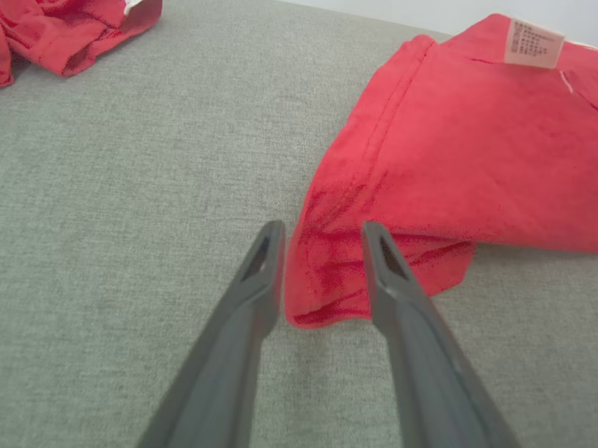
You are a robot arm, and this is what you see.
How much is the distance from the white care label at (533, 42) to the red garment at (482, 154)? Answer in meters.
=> Roughly 0.07m
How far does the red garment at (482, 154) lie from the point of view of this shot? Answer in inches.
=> Roughly 6in
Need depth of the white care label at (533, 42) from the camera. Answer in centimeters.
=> Roughly 17cm
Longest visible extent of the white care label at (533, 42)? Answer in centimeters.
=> Roughly 3cm
